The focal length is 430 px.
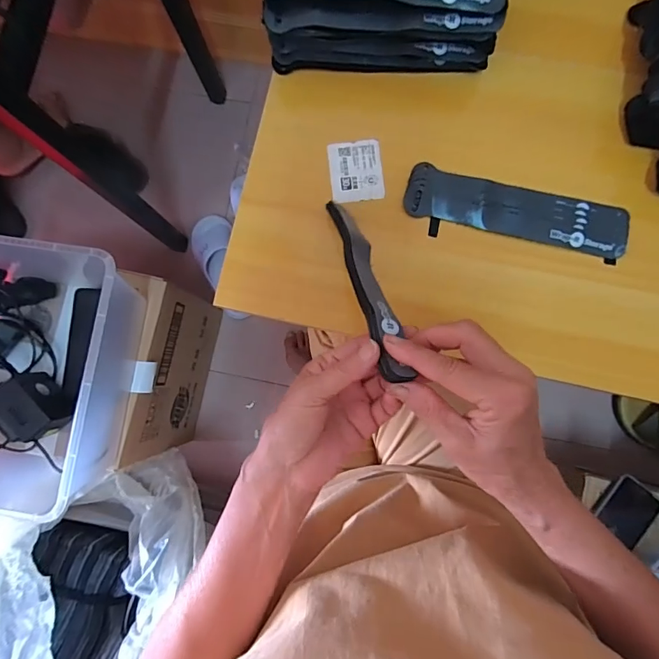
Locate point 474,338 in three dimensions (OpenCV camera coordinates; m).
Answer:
(0.088, 0.006, 0.259)

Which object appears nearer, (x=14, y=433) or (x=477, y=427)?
(x=477, y=427)

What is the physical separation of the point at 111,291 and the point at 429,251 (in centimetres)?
34.9

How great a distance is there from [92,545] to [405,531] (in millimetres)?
521

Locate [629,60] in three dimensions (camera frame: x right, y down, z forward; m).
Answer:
(0.285, -0.255, 0.404)

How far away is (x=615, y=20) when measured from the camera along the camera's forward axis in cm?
41.7

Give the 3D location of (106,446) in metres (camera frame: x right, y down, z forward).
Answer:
(-0.288, 0.151, 0.550)

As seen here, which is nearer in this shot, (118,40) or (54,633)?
(54,633)

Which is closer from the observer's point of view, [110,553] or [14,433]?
[14,433]

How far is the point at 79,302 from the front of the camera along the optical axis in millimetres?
607

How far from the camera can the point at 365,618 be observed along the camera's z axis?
239 mm

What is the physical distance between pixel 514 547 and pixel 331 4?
46.8cm

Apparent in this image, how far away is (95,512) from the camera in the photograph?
67.0 cm

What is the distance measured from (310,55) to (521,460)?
1.296 ft

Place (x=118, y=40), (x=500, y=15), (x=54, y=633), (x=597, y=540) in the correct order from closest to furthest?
(x=597, y=540) < (x=500, y=15) < (x=54, y=633) < (x=118, y=40)

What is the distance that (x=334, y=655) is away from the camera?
0.21m

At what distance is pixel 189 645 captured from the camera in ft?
0.92

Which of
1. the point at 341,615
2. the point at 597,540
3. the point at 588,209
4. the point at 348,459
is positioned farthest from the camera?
the point at 348,459

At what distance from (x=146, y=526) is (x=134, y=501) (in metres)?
0.06

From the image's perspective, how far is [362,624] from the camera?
0.766ft

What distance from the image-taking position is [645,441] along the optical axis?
2.657 feet

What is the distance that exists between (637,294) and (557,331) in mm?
78

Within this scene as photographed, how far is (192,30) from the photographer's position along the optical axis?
0.78 meters
